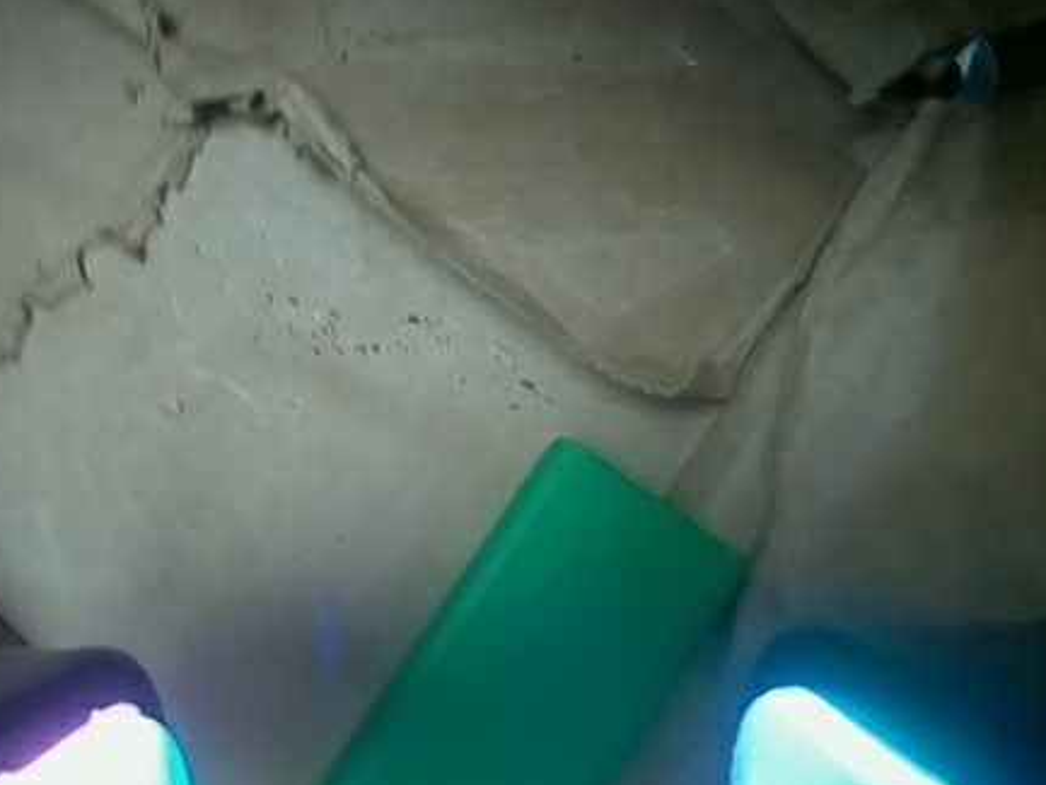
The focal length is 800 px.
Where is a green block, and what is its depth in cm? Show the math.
Position in the image: (544, 667)
Endpoints: (420, 637), (619, 770)
Span in the image = √((619 - 420)² + (770 - 637)²) = 239 px
True span ≈ 3.1 cm
Depth = focal length × true span / span in the image = 800 × 3.1 / 239 = 10.4 cm
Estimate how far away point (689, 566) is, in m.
0.10
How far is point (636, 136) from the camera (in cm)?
11.3
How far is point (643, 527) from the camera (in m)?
0.10
